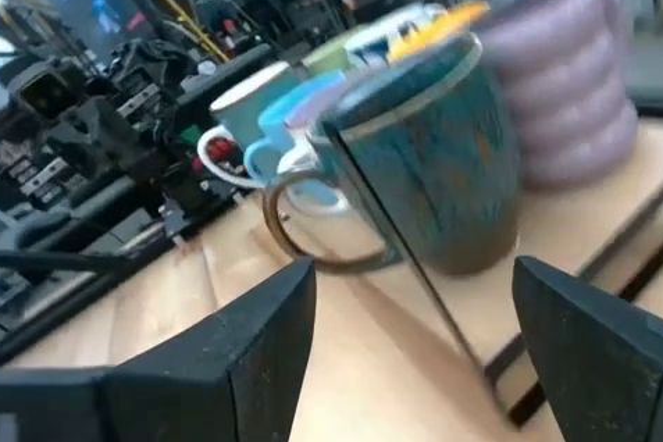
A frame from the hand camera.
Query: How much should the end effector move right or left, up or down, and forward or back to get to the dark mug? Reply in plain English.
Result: Roughly 10 mm to the right, 14 mm up and 107 mm forward.
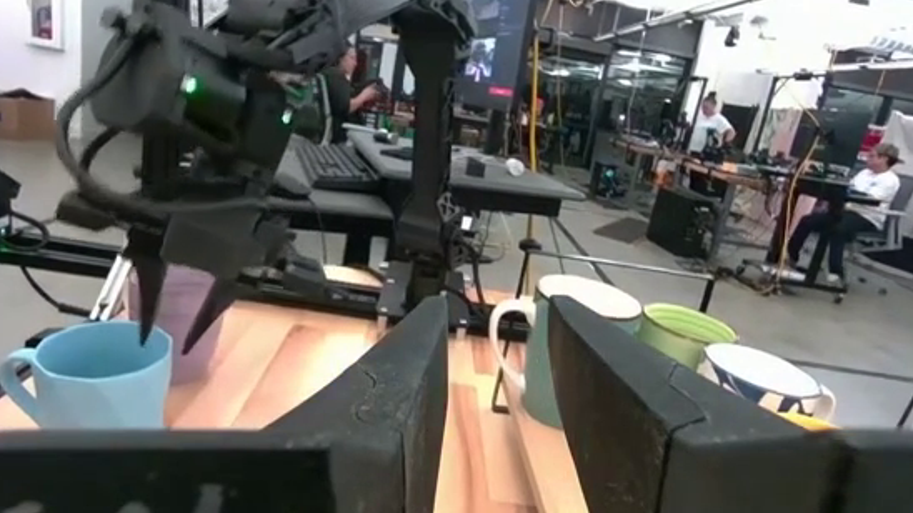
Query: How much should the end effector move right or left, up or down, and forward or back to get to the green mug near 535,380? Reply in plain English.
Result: Roughly 66 mm to the right, 263 mm down and 328 mm forward.
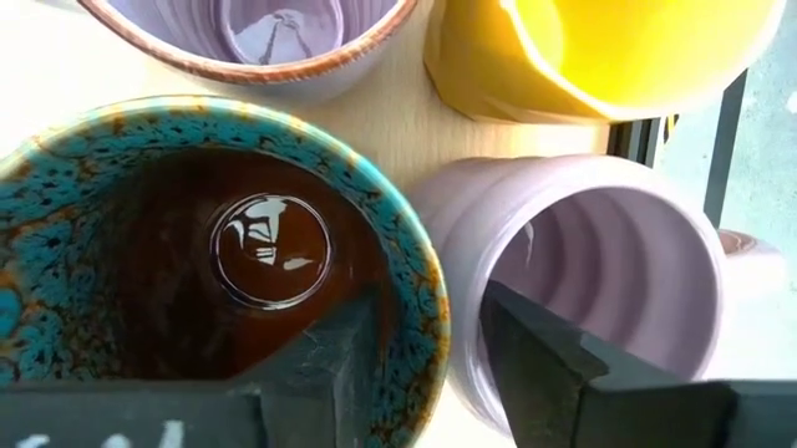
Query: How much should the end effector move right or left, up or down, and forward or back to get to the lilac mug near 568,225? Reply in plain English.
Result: Roughly 56 mm to the right, 1 mm up and 49 mm forward.
